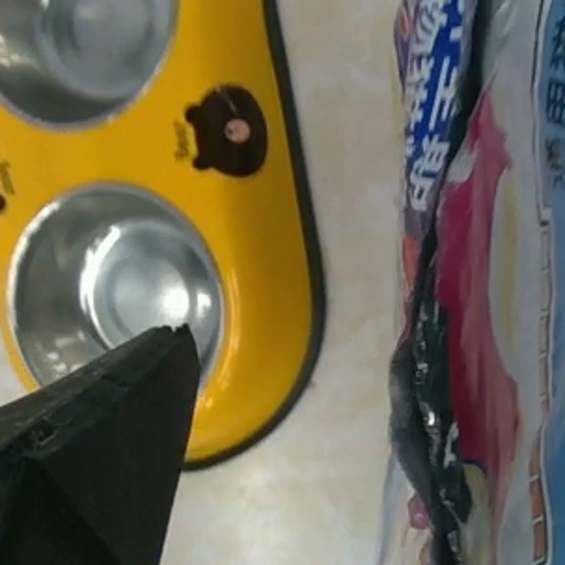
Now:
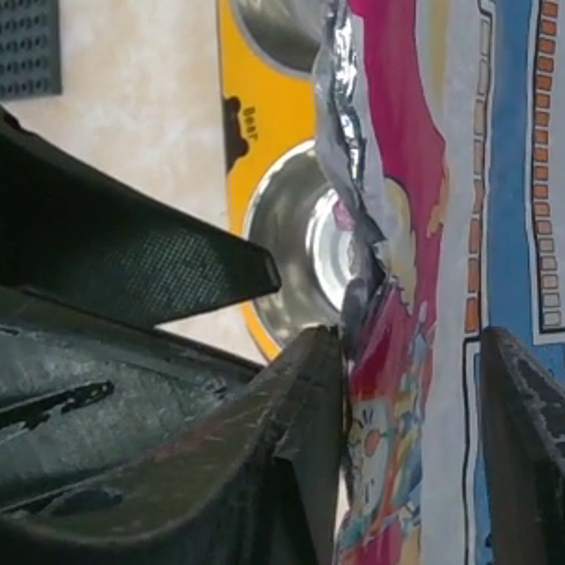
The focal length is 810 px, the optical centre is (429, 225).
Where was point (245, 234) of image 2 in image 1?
[10, 292]
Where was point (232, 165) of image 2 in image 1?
out of view
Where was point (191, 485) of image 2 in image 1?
on the gripper
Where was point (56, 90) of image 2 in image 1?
out of view
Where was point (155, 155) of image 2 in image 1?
out of view
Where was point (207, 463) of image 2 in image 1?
on the gripper
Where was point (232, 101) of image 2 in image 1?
out of view
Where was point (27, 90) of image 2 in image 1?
out of view
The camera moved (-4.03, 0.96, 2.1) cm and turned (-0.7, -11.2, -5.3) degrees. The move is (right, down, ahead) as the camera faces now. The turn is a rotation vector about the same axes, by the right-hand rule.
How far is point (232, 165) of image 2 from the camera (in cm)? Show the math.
In image 1: out of view, so can't triangulate
Depth by eye ≈ 48.6 cm
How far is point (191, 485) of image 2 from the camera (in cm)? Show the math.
In image 1: it moves with the camera, so can't triangulate
Depth by eye ≈ 7.6 cm
